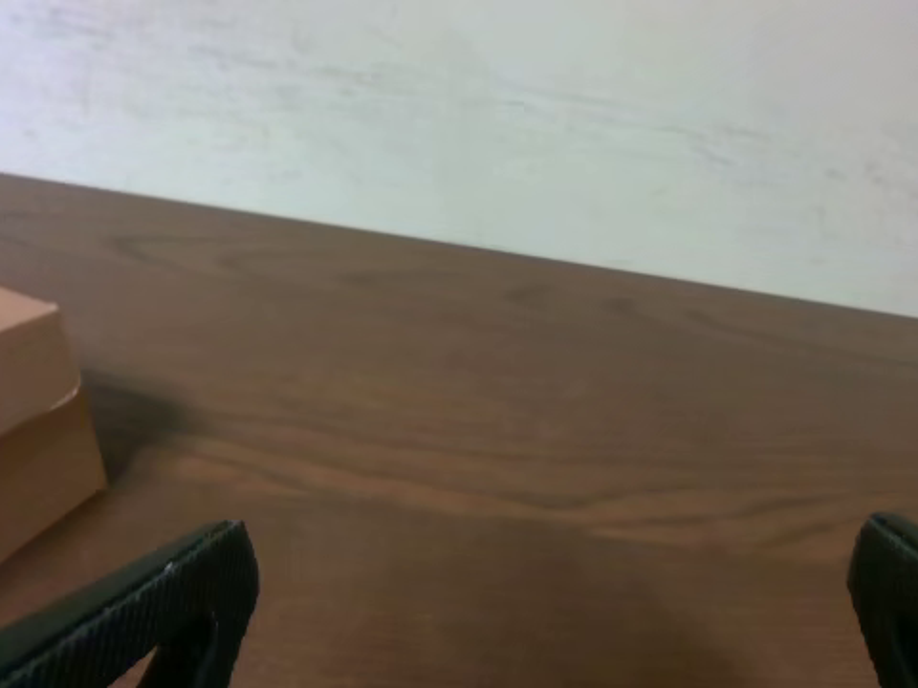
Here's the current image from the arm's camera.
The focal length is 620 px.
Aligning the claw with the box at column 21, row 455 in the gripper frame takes 0.21 m to the left and 0.07 m down.
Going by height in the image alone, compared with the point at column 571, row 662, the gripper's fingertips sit higher.
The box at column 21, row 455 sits 0.26 m from the gripper's fingertips.
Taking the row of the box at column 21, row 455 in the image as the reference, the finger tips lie below it.
